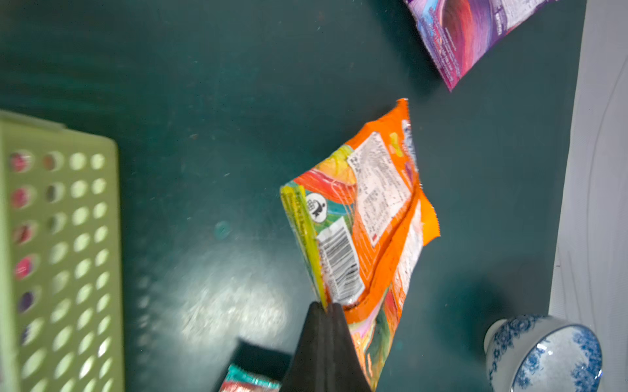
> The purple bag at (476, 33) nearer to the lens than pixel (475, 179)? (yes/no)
yes
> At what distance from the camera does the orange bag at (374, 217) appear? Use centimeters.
around 12.3 centimeters
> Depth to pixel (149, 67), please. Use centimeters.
around 16.3 centimeters
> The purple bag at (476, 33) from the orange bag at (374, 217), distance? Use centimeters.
around 19.8 centimeters
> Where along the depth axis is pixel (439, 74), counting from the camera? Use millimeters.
around 217 millimeters
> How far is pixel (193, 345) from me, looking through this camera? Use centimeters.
around 18.8 centimeters
